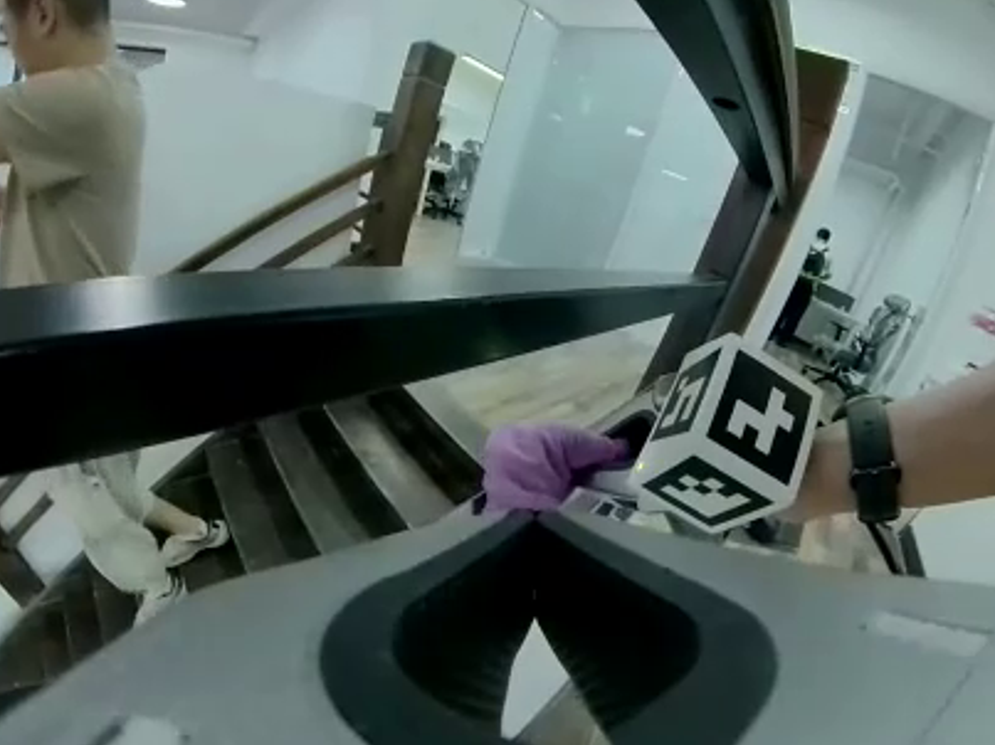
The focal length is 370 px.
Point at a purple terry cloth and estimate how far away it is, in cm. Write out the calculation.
Position in the image: (534, 465)
Edge pixels: (485, 467), (603, 467)
Apparent span = 603 - 485 = 118 px
Real span ≈ 10.1 cm
Depth = focal length × real span / apparent span = 370 × 10.1 / 118 = 31.7 cm
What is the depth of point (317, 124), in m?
1.204
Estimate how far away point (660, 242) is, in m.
2.558
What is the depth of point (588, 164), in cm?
285.8
